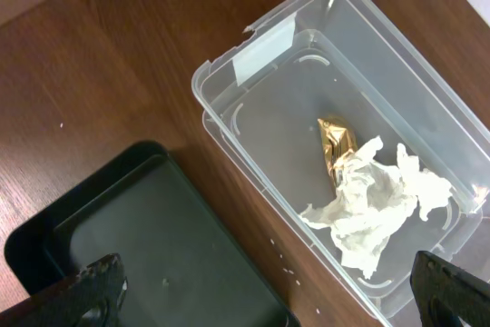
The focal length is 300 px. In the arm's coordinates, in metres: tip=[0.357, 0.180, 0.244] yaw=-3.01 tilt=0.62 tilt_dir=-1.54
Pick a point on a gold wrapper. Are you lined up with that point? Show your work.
Gold wrapper: at (338, 136)
Going straight down, the gripper lands at: (254, 226)
Gap right in the picture ≈ 0.091 m
Gap up in the picture ≈ 0.100 m
Picture right, in the arm's axes = (cos(yaw), sin(yaw)) = (cos(-3.01), sin(-3.01)) = (-0.991, -0.131)
Picture up, in the arm's axes = (-sin(yaw), cos(yaw)) = (0.131, -0.991)
Move = gap right · picture right + gap up · picture up = 0.091 · (-0.991, -0.131) + 0.100 · (0.131, -0.991) = (-0.077, -0.111) m
Target = tip + move = (0.357, 0.180) + (-0.077, -0.111) = (0.280, 0.069) m
Distance to move = √((-0.077)² + (-0.111)²) = 0.135 m
Lined up (within 0.02 m)? 0.135 ≥ 0.02, so no
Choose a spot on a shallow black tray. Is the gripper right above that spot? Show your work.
Shallow black tray: at (136, 213)
Going straight down, the gripper lands at: (254, 226)
Gap right in the picture ≈ -0.135 m
Gap up in the picture ≈ 0.013 m
Picture right, in the arm's axes = (cos(yaw), sin(yaw)) = (cos(-3.01), sin(-3.01)) = (-0.991, -0.131)
Picture up, in the arm's axes = (-sin(yaw), cos(yaw)) = (0.131, -0.991)
Move = gap right · picture right + gap up · picture up = -0.135 · (-0.991, -0.131) + 0.013 · (0.131, -0.991) = (0.135, 0.005) m
Target = tip + move = (0.357, 0.180) + (0.135, 0.005) = (0.492, 0.185) m
Distance to move = √(0.135² + 0.005²) = 0.135 m
Lined up (within 0.02 m)? 0.135 ≥ 0.02, so no
